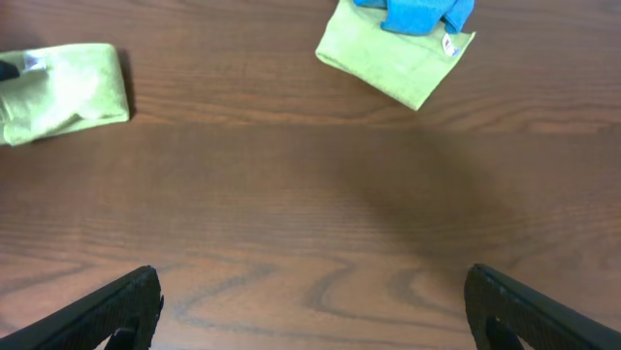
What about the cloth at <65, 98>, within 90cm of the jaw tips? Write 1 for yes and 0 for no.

1

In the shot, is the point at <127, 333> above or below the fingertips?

below

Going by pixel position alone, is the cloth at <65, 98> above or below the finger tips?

above

